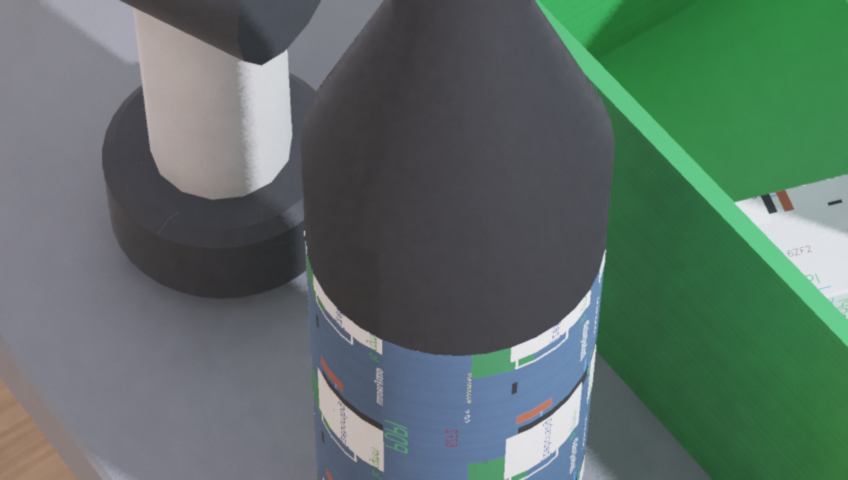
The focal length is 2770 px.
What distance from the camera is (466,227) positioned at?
641 millimetres

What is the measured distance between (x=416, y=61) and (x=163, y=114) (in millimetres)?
214

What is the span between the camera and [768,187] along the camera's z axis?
88.9 centimetres

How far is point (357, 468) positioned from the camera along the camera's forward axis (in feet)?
2.423

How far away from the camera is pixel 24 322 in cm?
86.2

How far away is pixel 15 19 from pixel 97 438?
17.0 cm

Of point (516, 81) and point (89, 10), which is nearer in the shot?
point (516, 81)

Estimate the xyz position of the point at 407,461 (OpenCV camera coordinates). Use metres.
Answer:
(-0.004, 0.058, 0.720)

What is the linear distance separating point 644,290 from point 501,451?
0.105 metres

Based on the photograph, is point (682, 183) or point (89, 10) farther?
point (89, 10)

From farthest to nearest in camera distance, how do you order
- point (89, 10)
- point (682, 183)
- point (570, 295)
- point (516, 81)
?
1. point (89, 10)
2. point (682, 183)
3. point (570, 295)
4. point (516, 81)

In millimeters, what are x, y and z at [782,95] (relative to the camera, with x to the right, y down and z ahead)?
(118, -48, 911)

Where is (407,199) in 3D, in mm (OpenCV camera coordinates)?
(-4, -9, 639)

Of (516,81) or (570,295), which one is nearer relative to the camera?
(516,81)

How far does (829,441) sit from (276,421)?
18.0 cm

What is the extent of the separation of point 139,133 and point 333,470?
15.7 centimetres

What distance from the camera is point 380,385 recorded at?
696mm

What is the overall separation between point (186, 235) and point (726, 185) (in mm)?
177

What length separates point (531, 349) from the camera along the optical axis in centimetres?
68.2

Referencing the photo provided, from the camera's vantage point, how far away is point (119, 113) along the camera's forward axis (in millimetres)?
868

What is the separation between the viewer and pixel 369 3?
938mm

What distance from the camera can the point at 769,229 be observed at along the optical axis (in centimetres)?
83.7

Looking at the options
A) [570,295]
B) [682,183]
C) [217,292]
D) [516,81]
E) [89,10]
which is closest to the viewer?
[516,81]
